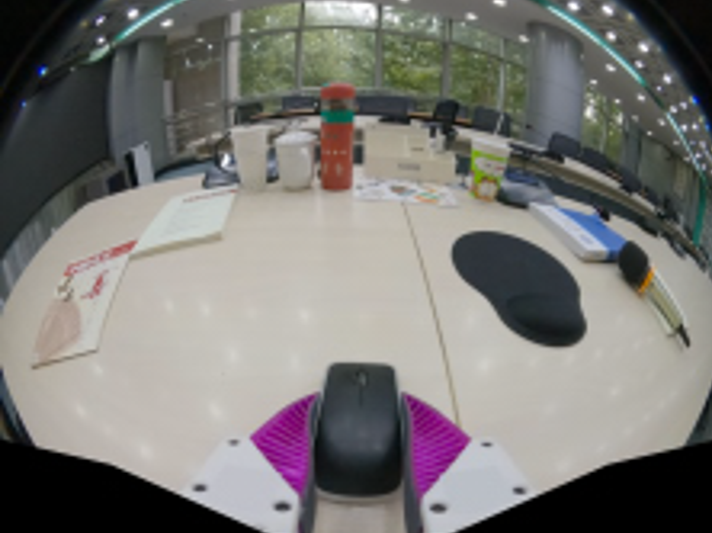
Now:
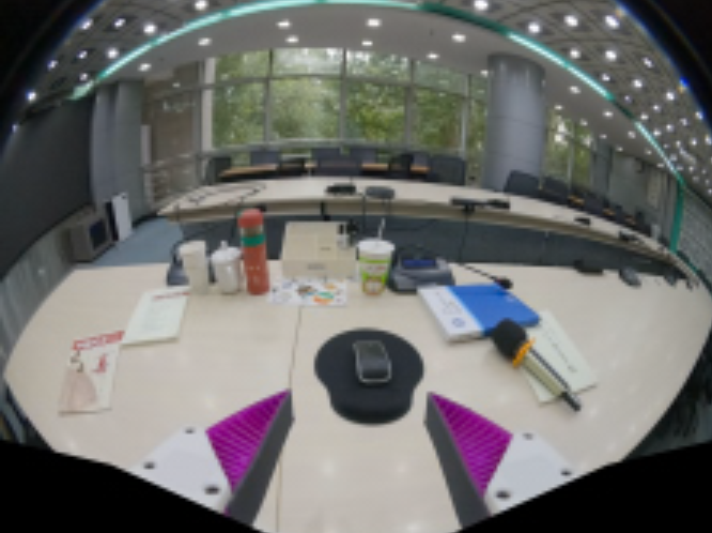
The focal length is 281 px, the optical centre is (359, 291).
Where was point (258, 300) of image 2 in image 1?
[339, 195]
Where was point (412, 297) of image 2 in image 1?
[524, 211]
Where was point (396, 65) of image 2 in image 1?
[432, 23]
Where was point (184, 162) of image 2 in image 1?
[210, 110]
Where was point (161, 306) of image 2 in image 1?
[197, 206]
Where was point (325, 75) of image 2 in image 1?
[359, 27]
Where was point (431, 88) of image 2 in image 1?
[468, 47]
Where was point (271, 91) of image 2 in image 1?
[301, 42]
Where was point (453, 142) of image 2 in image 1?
[488, 103]
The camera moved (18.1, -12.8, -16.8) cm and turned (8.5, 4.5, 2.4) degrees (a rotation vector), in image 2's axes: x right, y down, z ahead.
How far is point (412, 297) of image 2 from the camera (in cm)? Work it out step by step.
Match in image 1: (524, 211)
Lens distortion: too large to triangulate
Depth ≈ 76.2 cm
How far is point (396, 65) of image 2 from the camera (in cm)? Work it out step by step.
Match in image 1: (432, 23)
Lens distortion: too large to triangulate
Depth ≈ 410.2 cm
